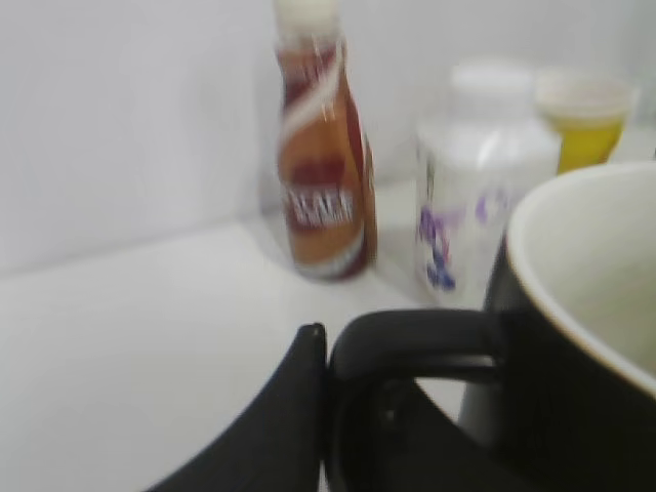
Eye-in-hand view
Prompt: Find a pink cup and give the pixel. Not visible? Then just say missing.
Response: missing

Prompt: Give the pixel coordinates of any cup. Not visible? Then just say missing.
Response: (574, 339)

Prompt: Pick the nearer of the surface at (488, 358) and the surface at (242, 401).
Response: The surface at (488, 358)

